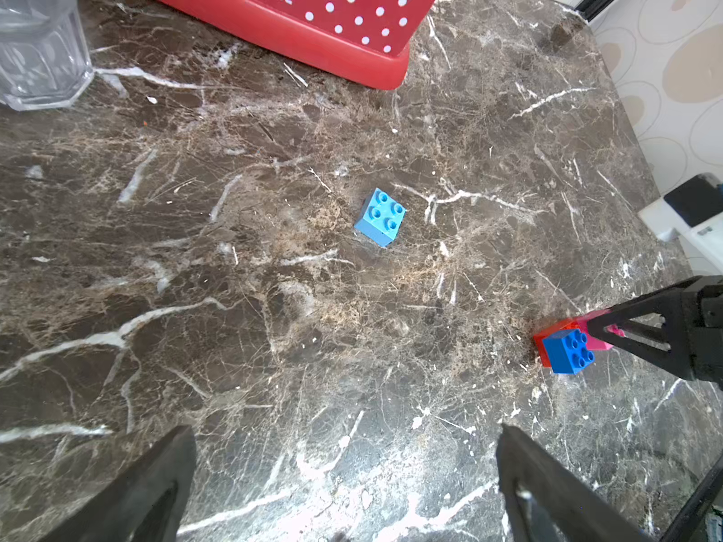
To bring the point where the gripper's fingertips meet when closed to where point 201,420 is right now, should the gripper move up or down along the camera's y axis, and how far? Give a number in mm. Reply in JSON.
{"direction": "down", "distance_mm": 34}

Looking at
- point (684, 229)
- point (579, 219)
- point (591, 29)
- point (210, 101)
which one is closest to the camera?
point (210, 101)

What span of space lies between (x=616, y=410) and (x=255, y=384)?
15.99 inches

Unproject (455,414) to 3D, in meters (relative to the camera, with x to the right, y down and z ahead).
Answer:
(0.079, 0.115, 0.263)

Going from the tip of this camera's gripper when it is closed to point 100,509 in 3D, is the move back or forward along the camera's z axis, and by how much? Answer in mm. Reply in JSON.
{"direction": "back", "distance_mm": 35}

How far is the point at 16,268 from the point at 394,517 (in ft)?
0.910

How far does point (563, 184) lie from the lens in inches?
16.73

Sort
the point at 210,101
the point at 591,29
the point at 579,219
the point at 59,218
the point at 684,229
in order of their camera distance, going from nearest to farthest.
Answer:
the point at 59,218, the point at 210,101, the point at 684,229, the point at 579,219, the point at 591,29

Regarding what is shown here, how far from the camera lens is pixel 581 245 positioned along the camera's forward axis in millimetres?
410

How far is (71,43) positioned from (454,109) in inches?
13.28

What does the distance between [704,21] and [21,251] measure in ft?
3.025

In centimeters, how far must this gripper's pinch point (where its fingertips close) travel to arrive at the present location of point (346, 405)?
13.3

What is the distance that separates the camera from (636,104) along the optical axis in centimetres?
61.4

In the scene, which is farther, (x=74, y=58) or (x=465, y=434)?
(x=465, y=434)

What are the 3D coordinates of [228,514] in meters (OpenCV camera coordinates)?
(-0.079, 0.135, 0.175)

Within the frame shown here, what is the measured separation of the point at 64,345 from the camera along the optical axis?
0.516 feet

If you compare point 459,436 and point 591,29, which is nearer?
point 459,436

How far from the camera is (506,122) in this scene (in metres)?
0.399

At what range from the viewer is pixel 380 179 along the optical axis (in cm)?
28.5

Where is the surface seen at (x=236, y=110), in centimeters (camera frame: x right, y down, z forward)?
(-9.9, -11.8, 23.4)

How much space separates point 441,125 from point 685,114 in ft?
1.785

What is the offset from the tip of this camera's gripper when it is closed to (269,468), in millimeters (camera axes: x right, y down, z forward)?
(-54, 67, 95)

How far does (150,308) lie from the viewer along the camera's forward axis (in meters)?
0.180

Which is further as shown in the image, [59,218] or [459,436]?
[459,436]

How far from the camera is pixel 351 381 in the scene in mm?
228

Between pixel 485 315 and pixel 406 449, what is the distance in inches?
5.55

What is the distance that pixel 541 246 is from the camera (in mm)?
371
